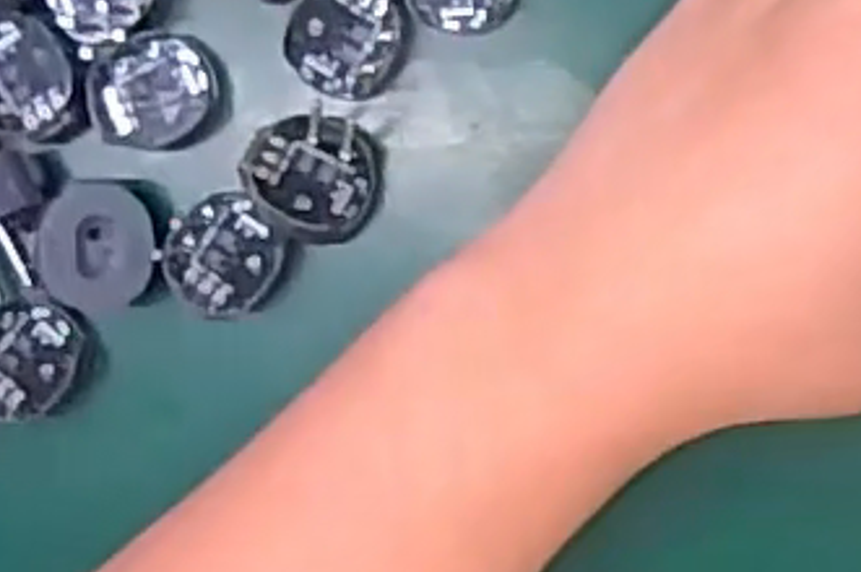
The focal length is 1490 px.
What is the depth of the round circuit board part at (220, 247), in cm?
34.0
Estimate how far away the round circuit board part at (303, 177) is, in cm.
33.4
